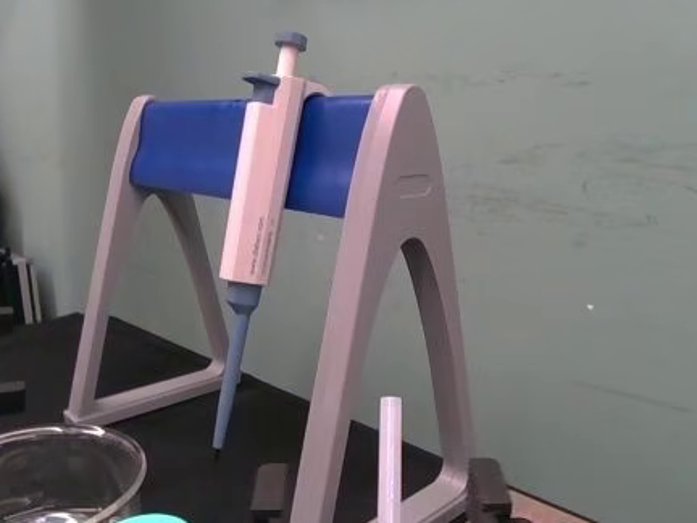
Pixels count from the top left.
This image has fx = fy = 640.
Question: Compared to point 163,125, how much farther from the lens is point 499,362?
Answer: Approximately 27.9 cm.

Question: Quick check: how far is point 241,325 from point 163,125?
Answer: Approximately 20.0 cm.

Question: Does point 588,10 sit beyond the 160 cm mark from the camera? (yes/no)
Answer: No.

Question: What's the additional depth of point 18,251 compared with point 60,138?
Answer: Approximately 28.3 cm.

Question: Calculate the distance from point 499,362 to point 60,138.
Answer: Approximately 115.7 cm.

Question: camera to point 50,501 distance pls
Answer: Approximately 28.2 cm.

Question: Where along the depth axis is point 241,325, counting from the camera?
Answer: Approximately 37.1 cm.

